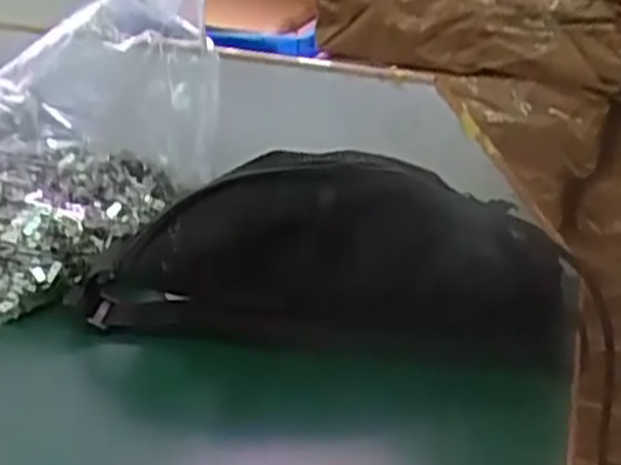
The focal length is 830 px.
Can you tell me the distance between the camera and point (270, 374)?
1.701 ft

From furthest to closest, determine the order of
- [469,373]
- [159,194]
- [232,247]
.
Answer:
1. [159,194]
2. [469,373]
3. [232,247]

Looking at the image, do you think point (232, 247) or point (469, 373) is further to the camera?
point (469, 373)

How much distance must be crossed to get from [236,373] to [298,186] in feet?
0.410

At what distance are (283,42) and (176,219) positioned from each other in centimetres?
127.4

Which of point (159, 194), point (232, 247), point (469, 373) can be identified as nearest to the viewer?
point (232, 247)

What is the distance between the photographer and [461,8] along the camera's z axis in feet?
4.139

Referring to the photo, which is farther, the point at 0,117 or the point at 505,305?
the point at 0,117

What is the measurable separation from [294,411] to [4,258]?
8.30 inches

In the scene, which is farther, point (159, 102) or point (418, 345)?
point (159, 102)

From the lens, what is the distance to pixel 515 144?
1219 mm

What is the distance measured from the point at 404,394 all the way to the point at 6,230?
0.280 m

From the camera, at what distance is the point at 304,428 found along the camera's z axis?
1.777 feet

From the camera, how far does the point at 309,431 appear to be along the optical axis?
54.2 cm

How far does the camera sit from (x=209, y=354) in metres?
0.520

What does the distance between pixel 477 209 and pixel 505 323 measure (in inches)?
3.12

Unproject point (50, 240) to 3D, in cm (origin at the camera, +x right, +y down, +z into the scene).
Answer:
(-17.0, 0.5, 53.9)

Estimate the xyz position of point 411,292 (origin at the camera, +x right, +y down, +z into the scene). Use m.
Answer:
(0.063, 0.038, 0.525)

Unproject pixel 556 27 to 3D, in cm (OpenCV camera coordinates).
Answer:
(35.0, -29.3, 120.0)

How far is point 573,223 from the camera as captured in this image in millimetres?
1316

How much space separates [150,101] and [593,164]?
82.6 cm

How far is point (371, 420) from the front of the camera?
54.7 centimetres

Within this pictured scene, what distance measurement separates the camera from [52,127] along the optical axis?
0.596 metres
